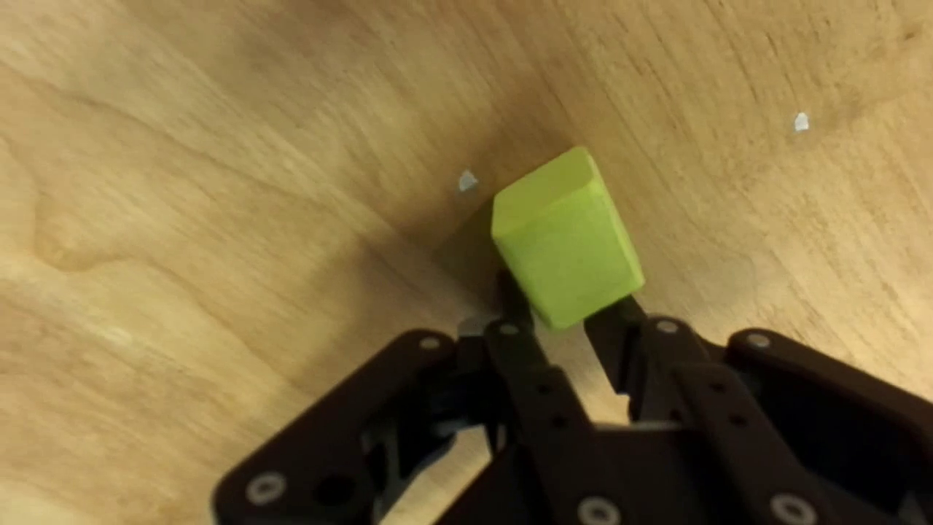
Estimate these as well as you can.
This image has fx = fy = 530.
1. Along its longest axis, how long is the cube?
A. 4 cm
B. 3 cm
A
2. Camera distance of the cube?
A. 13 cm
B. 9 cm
A
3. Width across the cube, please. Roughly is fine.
3 cm
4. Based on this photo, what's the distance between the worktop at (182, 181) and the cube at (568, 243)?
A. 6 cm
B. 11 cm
B
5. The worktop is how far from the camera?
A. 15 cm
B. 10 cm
A
